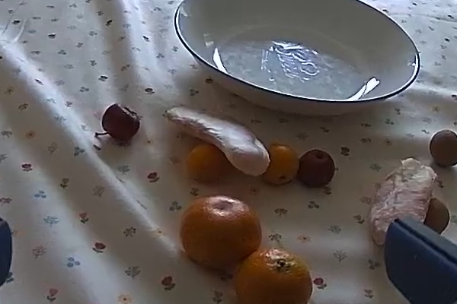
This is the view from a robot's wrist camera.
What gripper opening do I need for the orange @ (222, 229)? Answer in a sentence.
The physical width of the orange @ (222, 229) comes out to 0.044 m.

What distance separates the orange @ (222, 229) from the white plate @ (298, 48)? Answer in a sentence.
Measured point to point, the orange @ (222, 229) and the white plate @ (298, 48) are 0.261 m apart.

